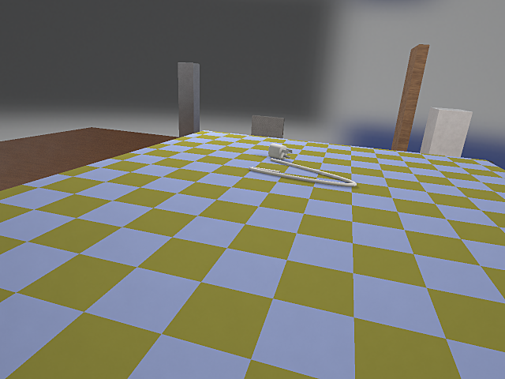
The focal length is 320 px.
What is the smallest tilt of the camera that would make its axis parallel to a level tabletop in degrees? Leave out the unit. 19
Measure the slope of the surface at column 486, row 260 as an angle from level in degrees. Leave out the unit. 0
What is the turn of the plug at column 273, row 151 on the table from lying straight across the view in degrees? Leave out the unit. 45
